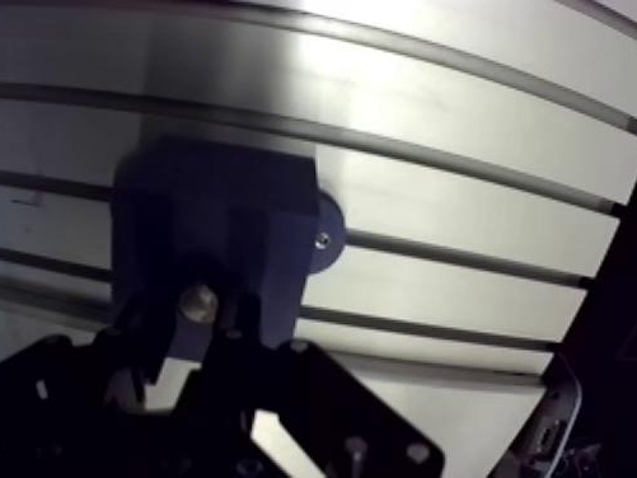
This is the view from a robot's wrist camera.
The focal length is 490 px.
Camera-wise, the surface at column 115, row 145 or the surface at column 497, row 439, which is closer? the surface at column 115, row 145
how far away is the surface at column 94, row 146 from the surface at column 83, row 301 approx. 10 cm
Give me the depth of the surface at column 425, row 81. approx. 21 cm
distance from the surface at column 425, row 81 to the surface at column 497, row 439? approx. 25 cm
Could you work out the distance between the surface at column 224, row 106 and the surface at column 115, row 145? approx. 6 cm
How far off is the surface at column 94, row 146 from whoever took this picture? approx. 22 cm
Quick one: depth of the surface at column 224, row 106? approx. 22 cm
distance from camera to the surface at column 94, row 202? approx. 23 cm
